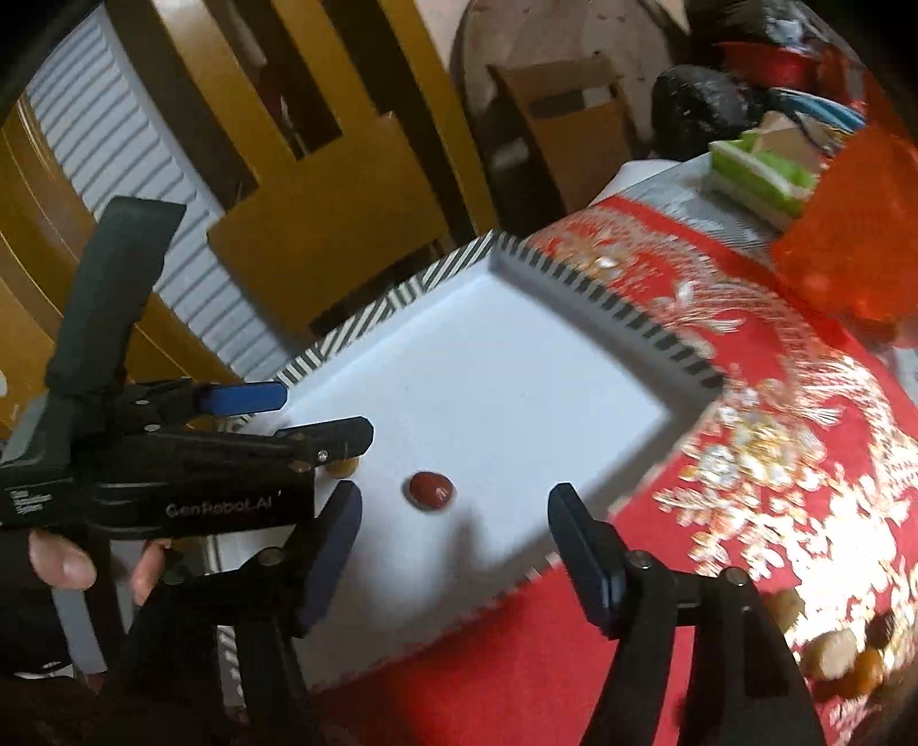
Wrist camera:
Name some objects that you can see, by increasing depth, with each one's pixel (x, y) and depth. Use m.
red date: [430, 490], 0.188 m
wooden chair: [355, 207], 0.545 m
wooden chair: [580, 150], 0.602 m

